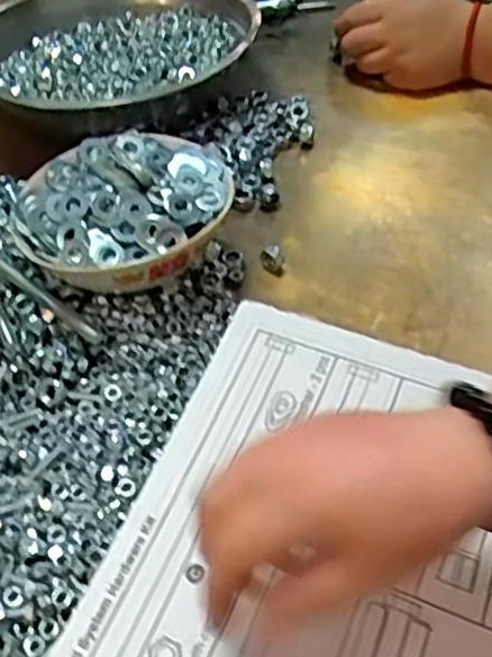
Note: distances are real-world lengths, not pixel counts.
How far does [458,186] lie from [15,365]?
0.35 metres

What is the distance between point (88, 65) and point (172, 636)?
19.30 inches

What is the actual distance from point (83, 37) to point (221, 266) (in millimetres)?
320

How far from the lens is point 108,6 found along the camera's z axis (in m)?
0.73

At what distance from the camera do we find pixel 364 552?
0.27m

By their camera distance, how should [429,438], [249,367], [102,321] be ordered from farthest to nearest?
[102,321]
[249,367]
[429,438]

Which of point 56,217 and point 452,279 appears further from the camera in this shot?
point 452,279

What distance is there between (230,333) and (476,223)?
8.73 inches

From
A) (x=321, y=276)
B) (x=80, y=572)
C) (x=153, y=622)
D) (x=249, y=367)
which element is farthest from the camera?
(x=321, y=276)

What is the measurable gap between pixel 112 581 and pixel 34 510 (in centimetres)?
7.3

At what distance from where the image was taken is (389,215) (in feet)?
1.85

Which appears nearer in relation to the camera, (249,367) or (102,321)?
(249,367)

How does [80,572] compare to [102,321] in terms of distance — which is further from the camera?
[102,321]

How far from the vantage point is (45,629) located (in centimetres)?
36.7

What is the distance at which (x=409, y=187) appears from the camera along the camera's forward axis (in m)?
0.59

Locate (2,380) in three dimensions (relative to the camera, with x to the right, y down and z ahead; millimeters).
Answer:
(-149, 32, 458)

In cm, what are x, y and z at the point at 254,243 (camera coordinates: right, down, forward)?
(0.6, -6.1, 54.3)

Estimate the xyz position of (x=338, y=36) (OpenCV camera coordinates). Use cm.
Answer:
(8.5, -26.8, 69.5)

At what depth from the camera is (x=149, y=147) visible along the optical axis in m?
0.51

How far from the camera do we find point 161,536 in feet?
1.20

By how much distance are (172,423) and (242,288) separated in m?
0.13

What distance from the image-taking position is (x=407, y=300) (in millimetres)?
507

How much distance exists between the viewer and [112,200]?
0.47 m
